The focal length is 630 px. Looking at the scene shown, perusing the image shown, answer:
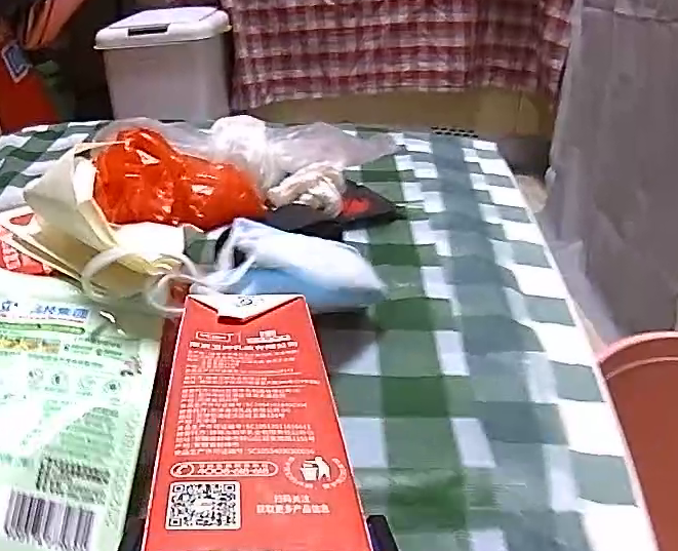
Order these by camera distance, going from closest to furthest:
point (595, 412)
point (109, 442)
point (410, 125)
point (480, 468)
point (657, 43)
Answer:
point (109, 442) → point (480, 468) → point (595, 412) → point (657, 43) → point (410, 125)

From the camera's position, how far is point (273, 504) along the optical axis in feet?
0.344

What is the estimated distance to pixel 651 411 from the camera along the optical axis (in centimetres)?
37.7

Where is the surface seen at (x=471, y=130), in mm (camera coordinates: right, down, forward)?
(282, -310, 1296)

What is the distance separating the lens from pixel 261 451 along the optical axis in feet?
0.387

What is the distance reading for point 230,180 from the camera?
0.300m

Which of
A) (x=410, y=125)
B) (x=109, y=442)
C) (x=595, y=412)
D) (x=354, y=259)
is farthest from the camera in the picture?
(x=410, y=125)

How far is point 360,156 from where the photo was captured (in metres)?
0.400

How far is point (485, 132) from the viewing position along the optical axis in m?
1.294

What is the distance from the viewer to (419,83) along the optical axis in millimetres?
1150

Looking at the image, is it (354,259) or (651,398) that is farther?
(651,398)

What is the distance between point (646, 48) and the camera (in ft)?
2.441

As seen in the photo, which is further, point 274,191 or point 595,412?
point 274,191

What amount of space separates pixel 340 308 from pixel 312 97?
97.7 cm

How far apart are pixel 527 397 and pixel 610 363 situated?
121mm

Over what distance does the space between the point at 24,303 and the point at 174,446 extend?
0.144m

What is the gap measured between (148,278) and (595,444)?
189 mm

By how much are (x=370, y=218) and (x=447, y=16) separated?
0.858 m

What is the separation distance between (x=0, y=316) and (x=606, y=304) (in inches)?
33.68

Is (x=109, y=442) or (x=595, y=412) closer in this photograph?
(x=109, y=442)

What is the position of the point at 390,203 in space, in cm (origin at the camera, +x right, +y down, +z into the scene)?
(3.4, -4.7, 40.8)

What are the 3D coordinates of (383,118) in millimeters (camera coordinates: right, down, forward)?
(95, -324, 1272)

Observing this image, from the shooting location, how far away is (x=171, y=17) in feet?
3.158
